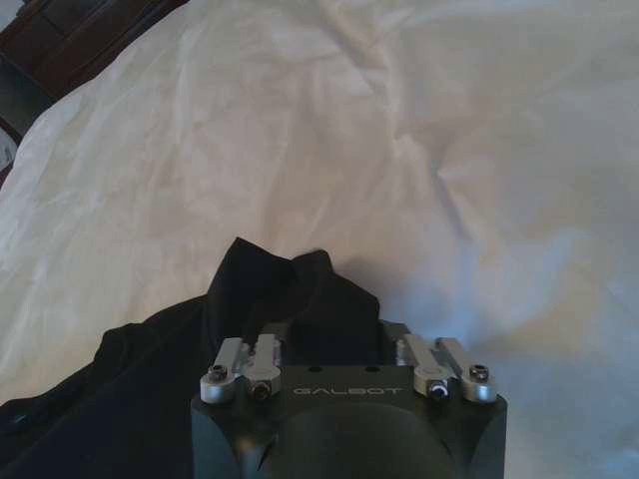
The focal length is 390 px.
Query: From where the camera is, is the spot at (249, 163) the more distant one compared to the spot at (110, 206)?
Result: No.
Query: From where the camera is, is the spot at (518, 194) the more distant one compared to the spot at (199, 172)?
Result: No.
Query: From where the camera is, is the spot at (481, 354) the more distant one compared to the spot at (375, 282)?
Result: No.
Query: What distance is the spot at (434, 95) from the camera at? Roughly is fine. Spell it out.
Result: Thirty-four centimetres.
Query: I want to know how far the spot at (481, 354) is from the spot at (110, 206). Roughly is fine. Spell it out.
Result: Fifty-four centimetres.
